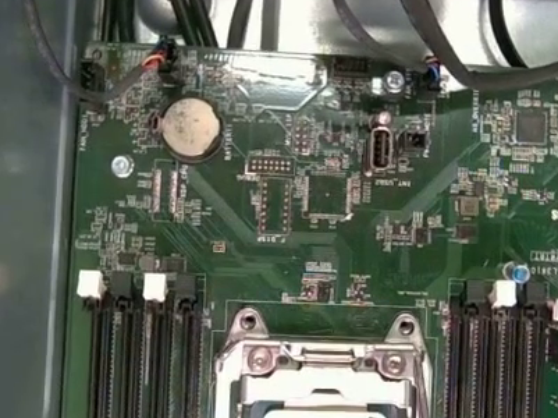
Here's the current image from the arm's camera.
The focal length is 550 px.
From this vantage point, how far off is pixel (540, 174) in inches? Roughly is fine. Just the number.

8

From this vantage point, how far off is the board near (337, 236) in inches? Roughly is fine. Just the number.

8

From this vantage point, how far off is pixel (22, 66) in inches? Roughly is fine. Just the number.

7

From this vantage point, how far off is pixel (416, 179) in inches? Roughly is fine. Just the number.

8

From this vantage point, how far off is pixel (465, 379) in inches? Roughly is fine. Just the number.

7

